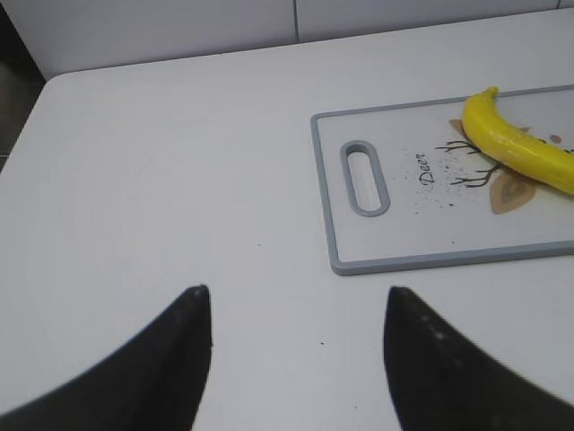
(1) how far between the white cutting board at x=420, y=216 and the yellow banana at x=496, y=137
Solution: 0.114 m
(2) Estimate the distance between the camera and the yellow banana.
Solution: 0.443 m
